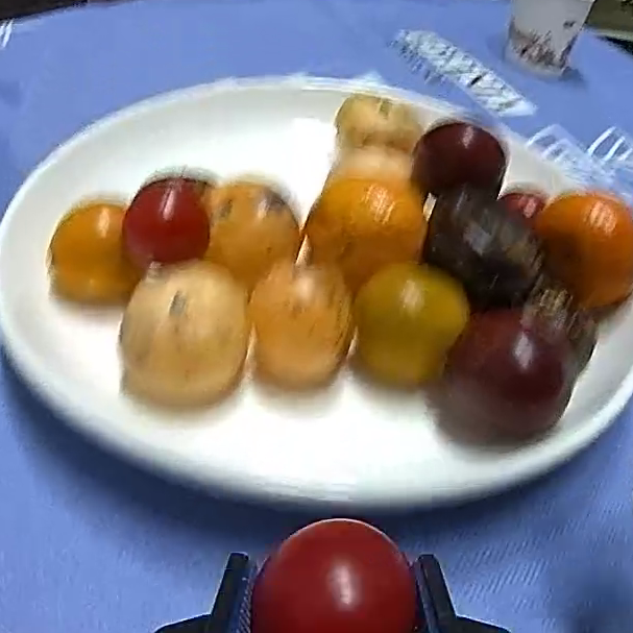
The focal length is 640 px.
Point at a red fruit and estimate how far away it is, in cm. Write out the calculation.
Position in the image: (333, 604)
Opposite edges: (252, 605), (417, 605)
Span in pixels = 417 - 252 = 165 px
Physical span ≈ 2.8 cm
Depth = focal length * physical span / span in pixels = 640 * 2.8 / 165 = 10.9 cm
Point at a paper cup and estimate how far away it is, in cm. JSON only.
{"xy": [546, 20], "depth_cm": 42.5}
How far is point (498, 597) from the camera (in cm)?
18.2
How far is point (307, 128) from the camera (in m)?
0.315
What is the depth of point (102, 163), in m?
0.265
